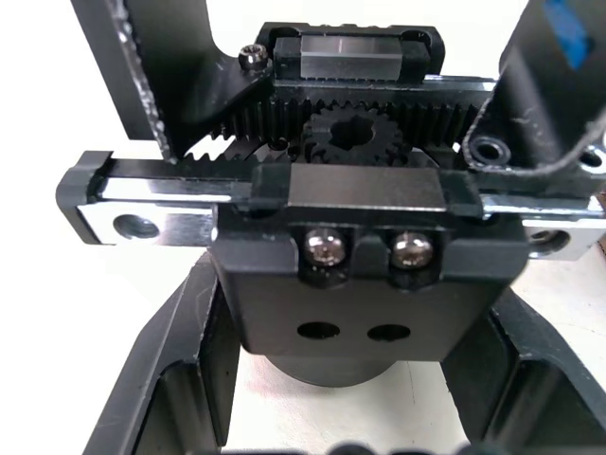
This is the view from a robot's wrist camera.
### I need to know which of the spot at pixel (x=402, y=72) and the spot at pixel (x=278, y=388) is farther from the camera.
the spot at pixel (x=278, y=388)

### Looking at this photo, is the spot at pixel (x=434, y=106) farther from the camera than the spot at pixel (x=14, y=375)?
no

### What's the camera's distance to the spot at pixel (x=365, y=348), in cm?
6.4 cm

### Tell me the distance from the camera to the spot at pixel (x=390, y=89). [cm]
6.9 cm

